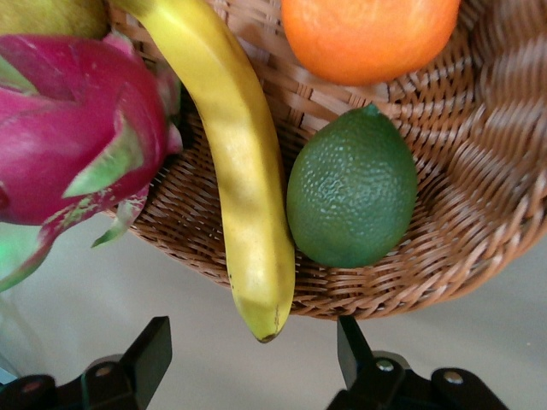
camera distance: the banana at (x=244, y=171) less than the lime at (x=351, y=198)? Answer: No.
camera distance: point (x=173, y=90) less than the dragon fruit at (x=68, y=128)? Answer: No.
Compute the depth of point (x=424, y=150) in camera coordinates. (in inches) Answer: 7 inches.
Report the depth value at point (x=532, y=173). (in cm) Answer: 13 centimetres.
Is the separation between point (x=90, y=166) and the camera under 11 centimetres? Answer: No.
